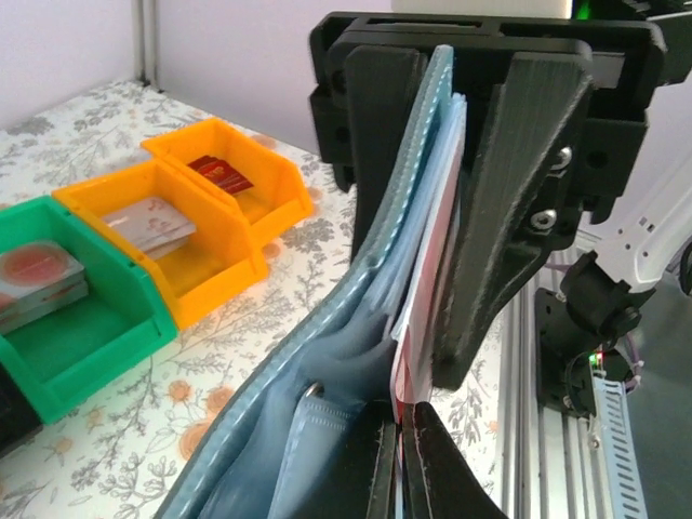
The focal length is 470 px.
Of point (534, 498) and point (210, 471), the one in front from the camera's view is point (210, 471).
Looking at point (650, 401) and point (561, 50), the camera sits closer to point (561, 50).
The camera is separated from point (88, 342) by 45.5 cm.
The camera is separated from point (509, 58) by 11.3 cm.
Relative to the camera, point (229, 144) sits at a depth of 64.6 cm.
The direct distance between point (88, 342) and point (534, 498) works out to 44.8 cm.
Measured point to point, point (561, 50) and point (650, 401) are 60.0 cm apart.
